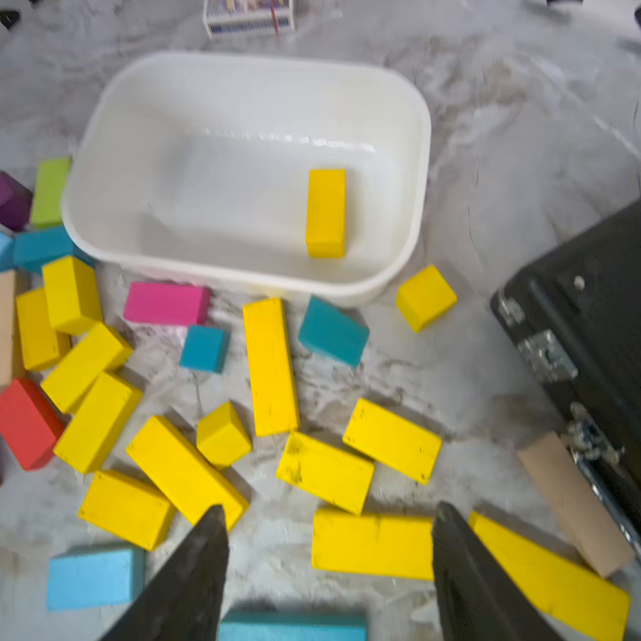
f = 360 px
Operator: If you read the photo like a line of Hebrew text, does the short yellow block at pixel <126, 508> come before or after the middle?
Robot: After
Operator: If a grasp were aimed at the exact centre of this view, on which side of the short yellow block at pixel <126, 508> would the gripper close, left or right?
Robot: Right
